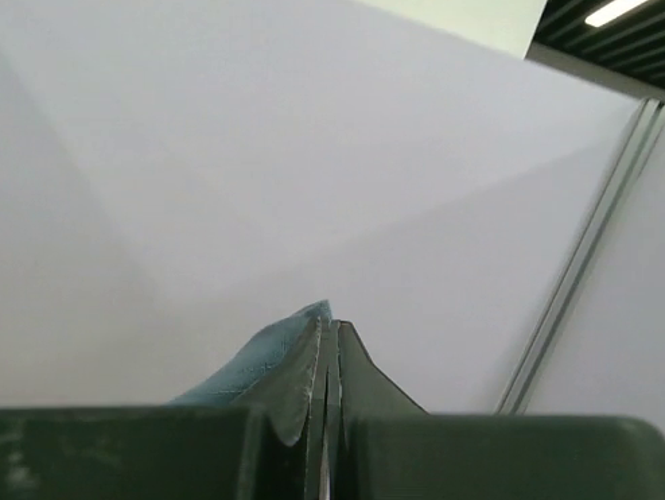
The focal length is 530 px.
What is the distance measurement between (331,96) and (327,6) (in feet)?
0.414

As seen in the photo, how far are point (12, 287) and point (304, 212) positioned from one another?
0.514m

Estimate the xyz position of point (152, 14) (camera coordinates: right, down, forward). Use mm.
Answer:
(-266, -349, 788)

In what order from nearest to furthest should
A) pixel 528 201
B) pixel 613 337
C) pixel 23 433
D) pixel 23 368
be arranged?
pixel 23 433 < pixel 613 337 < pixel 528 201 < pixel 23 368

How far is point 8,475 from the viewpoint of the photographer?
0.105ft

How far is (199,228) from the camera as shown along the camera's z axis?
0.840 meters

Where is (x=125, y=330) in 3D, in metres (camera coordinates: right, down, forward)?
(-0.346, 0.135, 0.882)

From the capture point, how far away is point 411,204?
815 mm

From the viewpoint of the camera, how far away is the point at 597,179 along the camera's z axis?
788mm

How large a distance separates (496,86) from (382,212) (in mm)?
247

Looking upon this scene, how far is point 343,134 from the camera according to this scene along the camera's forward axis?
31.57 inches

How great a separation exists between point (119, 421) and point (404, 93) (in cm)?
79.9

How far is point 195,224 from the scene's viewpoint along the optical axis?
840 millimetres

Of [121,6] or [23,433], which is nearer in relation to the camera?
[23,433]

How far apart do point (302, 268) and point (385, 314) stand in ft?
0.501

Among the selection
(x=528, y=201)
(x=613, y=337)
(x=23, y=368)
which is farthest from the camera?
(x=23, y=368)

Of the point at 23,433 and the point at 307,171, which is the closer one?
the point at 23,433

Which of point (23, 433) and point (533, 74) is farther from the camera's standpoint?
point (533, 74)

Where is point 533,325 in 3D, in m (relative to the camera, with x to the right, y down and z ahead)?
(0.324, 0.121, 0.839)

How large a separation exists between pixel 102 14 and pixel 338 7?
35.1 centimetres

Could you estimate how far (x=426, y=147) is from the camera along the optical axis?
0.796 meters

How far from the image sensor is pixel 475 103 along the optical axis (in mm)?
781

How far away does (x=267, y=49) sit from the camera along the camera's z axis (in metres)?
0.786
